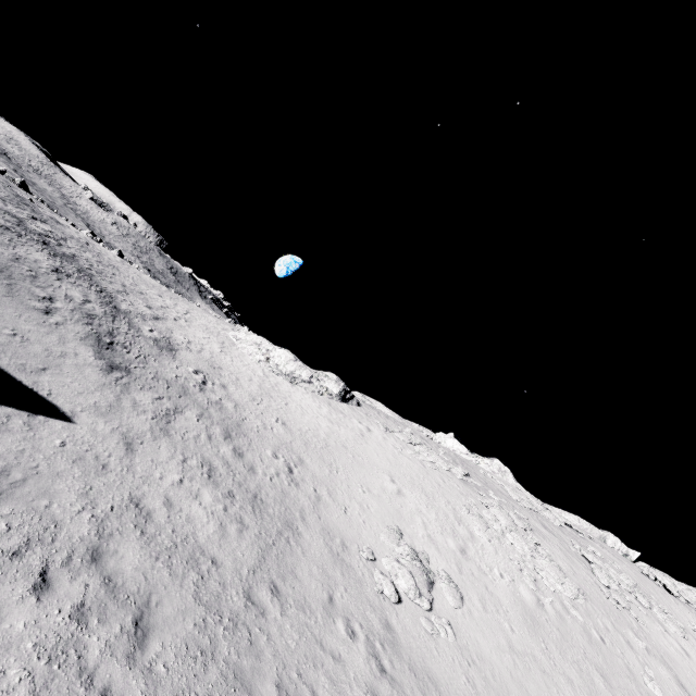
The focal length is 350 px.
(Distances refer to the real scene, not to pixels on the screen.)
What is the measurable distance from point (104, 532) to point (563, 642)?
21.1 m

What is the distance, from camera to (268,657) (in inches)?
322

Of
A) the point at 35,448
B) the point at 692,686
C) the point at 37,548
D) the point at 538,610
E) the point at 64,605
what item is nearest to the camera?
the point at 64,605

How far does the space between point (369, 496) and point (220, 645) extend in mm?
13121

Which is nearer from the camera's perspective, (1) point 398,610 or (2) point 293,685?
(2) point 293,685

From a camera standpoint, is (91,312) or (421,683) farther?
(91,312)

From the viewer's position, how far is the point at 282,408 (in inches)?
999

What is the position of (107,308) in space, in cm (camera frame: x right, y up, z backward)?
(-1418, 234, -2048)

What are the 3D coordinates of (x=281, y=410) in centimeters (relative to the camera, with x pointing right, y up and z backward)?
(-477, -446, -2483)

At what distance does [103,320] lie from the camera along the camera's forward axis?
61.0ft

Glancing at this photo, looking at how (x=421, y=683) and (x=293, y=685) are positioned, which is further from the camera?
(x=421, y=683)

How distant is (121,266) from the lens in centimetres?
3841

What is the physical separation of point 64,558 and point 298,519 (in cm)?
862

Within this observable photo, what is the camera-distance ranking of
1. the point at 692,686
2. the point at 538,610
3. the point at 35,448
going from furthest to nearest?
1. the point at 692,686
2. the point at 538,610
3. the point at 35,448

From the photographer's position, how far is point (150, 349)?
19.7 m

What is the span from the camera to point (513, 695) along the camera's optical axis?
1262 cm

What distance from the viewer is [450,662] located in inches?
482

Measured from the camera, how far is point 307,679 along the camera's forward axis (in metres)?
8.33

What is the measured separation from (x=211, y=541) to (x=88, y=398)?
21.8ft

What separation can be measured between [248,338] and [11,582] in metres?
31.5

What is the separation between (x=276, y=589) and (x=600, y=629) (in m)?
20.8

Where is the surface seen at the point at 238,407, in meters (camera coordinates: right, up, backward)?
(-6.54, -3.55, -20.83)

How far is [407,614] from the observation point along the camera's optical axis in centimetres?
1312
